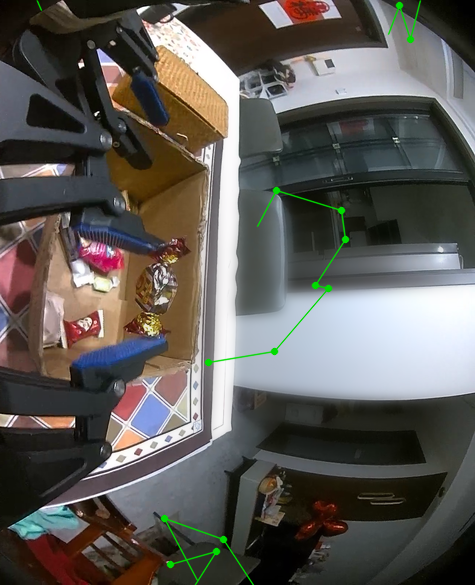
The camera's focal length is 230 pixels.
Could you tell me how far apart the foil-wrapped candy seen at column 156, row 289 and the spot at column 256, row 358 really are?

4.2 feet

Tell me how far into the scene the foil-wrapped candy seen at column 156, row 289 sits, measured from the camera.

0.4 feet

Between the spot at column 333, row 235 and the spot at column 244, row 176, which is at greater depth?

the spot at column 333, row 235

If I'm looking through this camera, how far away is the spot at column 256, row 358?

4.3 feet

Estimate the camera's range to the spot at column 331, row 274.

4.1 feet

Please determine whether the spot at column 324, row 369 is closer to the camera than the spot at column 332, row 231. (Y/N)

Y

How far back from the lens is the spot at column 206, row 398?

1.5 feet

